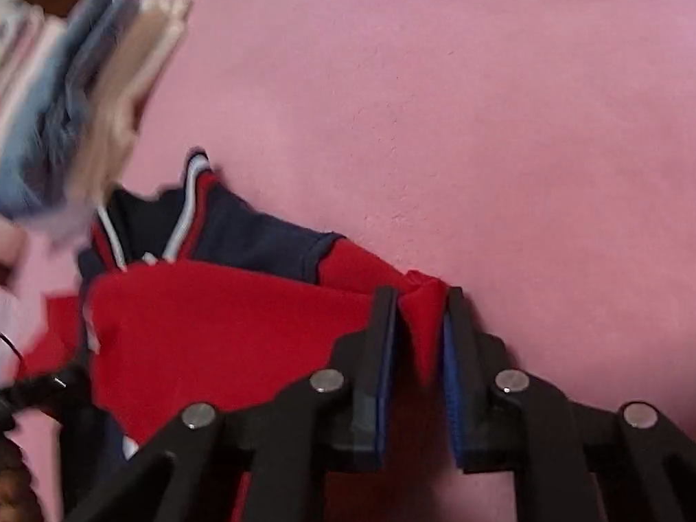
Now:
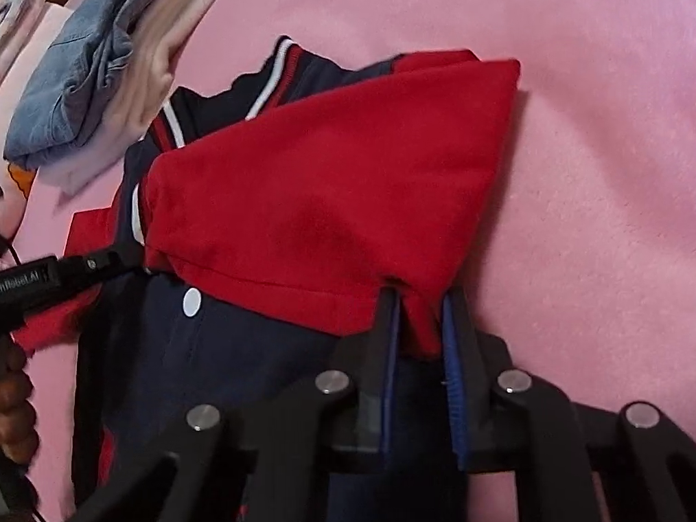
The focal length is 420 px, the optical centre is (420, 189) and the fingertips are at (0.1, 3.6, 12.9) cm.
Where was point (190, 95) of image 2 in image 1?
[127, 198]
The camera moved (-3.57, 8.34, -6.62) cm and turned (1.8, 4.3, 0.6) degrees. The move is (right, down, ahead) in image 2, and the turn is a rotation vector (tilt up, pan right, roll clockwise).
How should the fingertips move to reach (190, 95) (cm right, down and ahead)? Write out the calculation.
Same point in image 1: (127, 198)
Lens distortion: too large to triangulate
Estimated depth ~ 27.5 cm
Right of the camera ~ -17.2 cm
Down from the camera ~ -7.1 cm
Offset = (right, down, depth) - fingertips = (-17.2, -7.1, 27.5) - (0.1, 3.6, 12.9) = (-17.3, -10.7, 14.6) cm
Between the fingers? no
